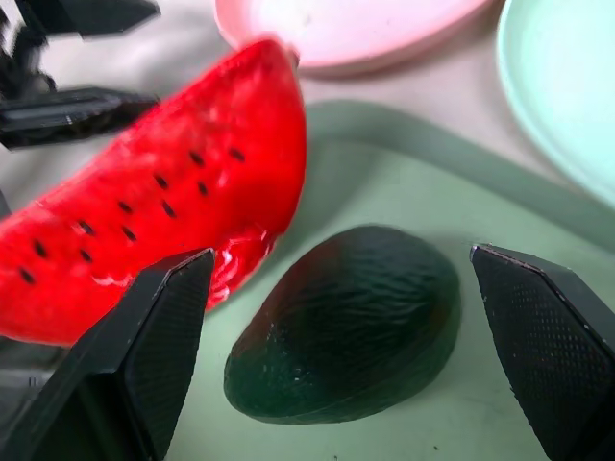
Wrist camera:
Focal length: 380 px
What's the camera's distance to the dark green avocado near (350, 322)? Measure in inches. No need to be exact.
4 inches, roughly.
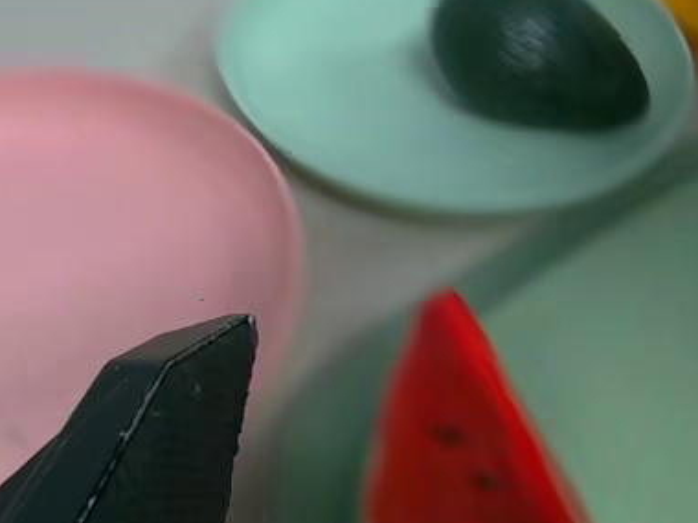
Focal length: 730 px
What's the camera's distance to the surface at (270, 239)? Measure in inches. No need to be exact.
10 inches, roughly.
